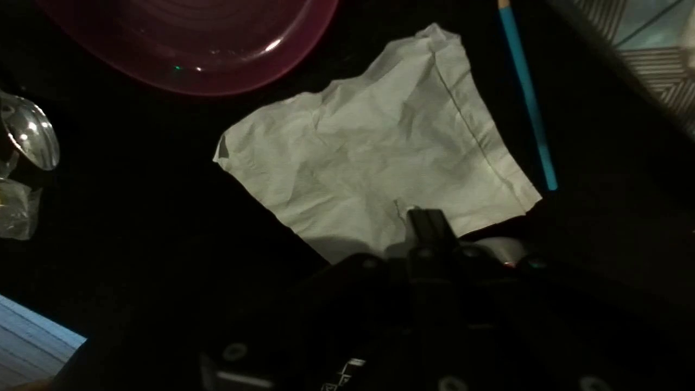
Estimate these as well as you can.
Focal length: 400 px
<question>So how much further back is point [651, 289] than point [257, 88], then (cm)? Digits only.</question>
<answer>16</answer>
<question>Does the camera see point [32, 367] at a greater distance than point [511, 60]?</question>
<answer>yes</answer>
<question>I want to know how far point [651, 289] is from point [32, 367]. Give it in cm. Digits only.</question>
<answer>286</answer>
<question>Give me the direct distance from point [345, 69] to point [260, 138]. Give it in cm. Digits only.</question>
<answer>8</answer>
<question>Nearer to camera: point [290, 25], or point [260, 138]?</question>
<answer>point [290, 25]</answer>
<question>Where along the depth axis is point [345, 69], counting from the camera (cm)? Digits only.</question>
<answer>27</answer>
